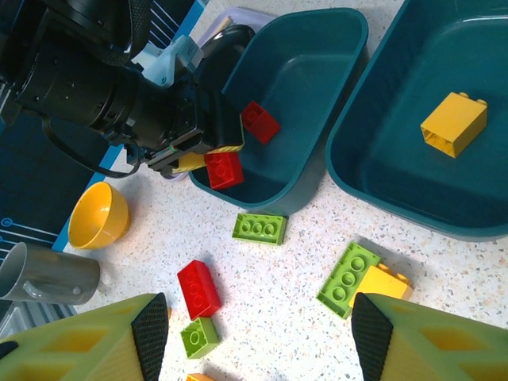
[request] If the gripper stays where it is, which is farther from its fingertips, the green lego near <336, 294> or the square yellow brick near <457, 121>?
[reply] square yellow brick
[request] Does the claw lie to the left of the green brick near <200, 337> here?
[reply] No
[request] The square yellow brick near <457, 121> won't move. To reach it, does the green brick near <200, 337> go up or down in the image?
[reply] up
